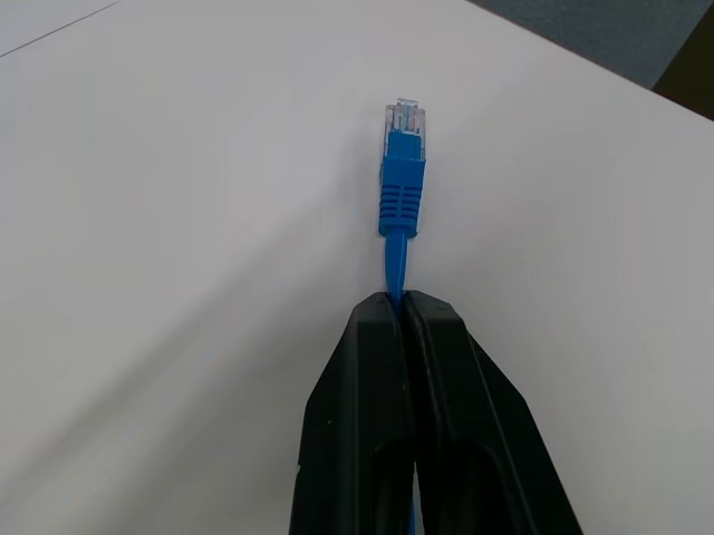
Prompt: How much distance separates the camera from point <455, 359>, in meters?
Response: 0.068 meters

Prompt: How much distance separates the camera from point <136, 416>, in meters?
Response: 0.107 meters

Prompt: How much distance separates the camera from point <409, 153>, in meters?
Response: 0.114 meters

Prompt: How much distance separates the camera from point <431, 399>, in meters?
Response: 0.063 meters

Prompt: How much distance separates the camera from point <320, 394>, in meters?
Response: 0.068 meters

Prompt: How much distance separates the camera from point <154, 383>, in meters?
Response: 0.111 meters

